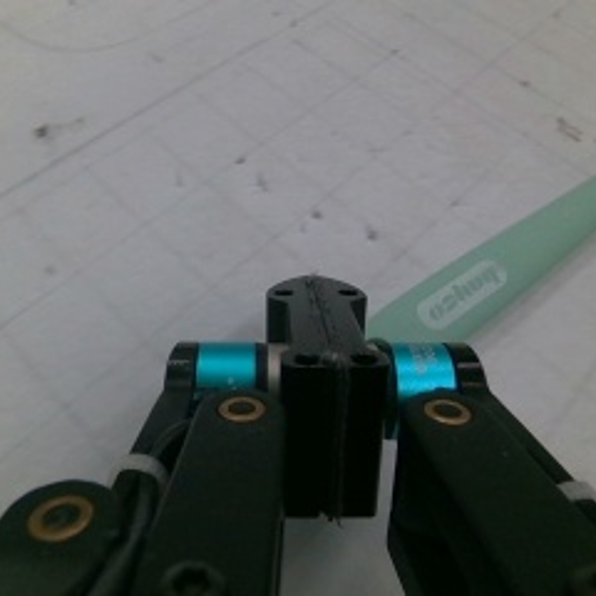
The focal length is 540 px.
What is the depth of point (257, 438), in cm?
6.4
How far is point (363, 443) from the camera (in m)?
0.075
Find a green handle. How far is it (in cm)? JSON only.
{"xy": [438, 314], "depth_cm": 11.3}
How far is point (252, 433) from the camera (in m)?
0.065
